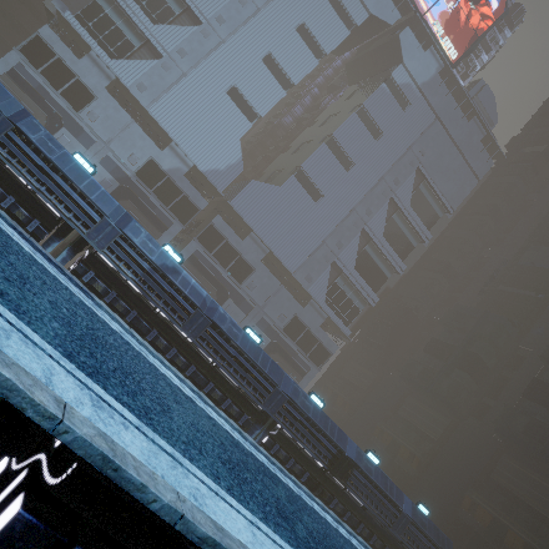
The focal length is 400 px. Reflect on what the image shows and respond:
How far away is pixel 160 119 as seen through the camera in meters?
40.3

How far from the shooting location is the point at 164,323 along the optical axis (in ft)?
61.1

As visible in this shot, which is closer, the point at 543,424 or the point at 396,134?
the point at 543,424

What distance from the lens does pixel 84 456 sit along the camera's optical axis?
9.53 feet

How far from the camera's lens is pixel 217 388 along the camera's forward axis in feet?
70.0

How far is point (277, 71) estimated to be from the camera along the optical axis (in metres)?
45.2

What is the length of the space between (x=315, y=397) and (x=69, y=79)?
120 feet

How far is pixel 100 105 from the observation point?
37.4m

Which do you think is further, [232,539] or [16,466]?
[16,466]

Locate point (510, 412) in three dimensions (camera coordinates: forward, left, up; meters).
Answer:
(41.05, -21.26, -12.22)

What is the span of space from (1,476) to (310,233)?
46996 mm

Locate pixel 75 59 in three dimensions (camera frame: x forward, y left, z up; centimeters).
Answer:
(3564, 1985, 2144)

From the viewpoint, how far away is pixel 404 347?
5897cm

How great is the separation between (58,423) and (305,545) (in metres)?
4.39

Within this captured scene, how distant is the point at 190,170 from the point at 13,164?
31291 mm

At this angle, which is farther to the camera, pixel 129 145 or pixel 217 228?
pixel 217 228

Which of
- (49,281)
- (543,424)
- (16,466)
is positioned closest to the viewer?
(16,466)

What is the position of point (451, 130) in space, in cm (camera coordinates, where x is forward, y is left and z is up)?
(5707, -2453, 2049)

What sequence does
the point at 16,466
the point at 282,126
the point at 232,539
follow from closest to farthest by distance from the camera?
1. the point at 232,539
2. the point at 16,466
3. the point at 282,126

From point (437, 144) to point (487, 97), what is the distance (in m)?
15.4

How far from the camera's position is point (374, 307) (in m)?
60.1

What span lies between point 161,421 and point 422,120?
193 feet

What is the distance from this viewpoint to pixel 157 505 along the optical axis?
322 centimetres
